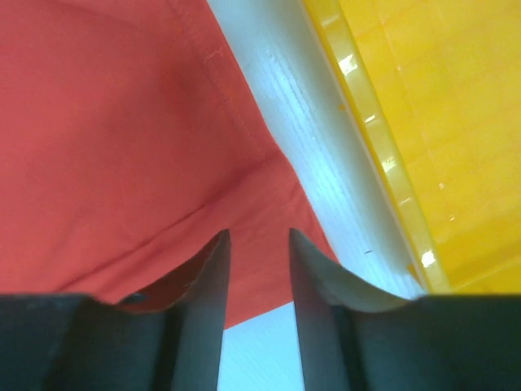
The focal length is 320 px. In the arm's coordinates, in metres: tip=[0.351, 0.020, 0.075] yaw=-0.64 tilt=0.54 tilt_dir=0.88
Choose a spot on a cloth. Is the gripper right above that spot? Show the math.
Cloth: pixel (138, 148)
Spot straight below the gripper: (257, 194)
Error right in the image ~ -0.072 m
Error up in the image ~ 0.032 m
Image right, in the arm's axes = (cos(yaw), sin(yaw)) = (cos(-0.64), sin(-0.64)) = (0.802, -0.597)
Image up, in the arm's axes = (-sin(yaw), cos(yaw)) = (0.597, 0.802)
Move = error right * image right + error up * image up = -0.072 * (0.802, -0.597) + 0.032 * (0.597, 0.802) = (-0.039, 0.069) m
Goal = tip + move = (0.351, 0.020) + (-0.039, 0.069) = (0.312, 0.089) m
Distance to move = sqrt((-0.039)**2 + 0.069**2) = 0.079 m
Lined up (within 0.02 m)? 0.079 >= 0.02, so no
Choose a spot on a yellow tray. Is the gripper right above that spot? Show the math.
Yellow tray: pixel (427, 69)
Spot straight below the gripper: (257, 194)
Error right in the image ~ 0.100 m
Error up in the image ~ 0.076 m
Image right, in the arm's axes = (cos(yaw), sin(yaw)) = (cos(-0.64), sin(-0.64)) = (0.802, -0.597)
Image up, in the arm's axes = (-sin(yaw), cos(yaw)) = (0.597, 0.802)
Move = error right * image right + error up * image up = 0.100 * (0.802, -0.597) + 0.076 * (0.597, 0.802) = (0.126, 0.001) m
Goal = tip + move = (0.351, 0.020) + (0.126, 0.001) = (0.477, 0.021) m
Distance to move = sqrt(0.126**2 + 0.001**2) = 0.126 m
Lined up (within 0.02 m)? 0.126 >= 0.02, so no
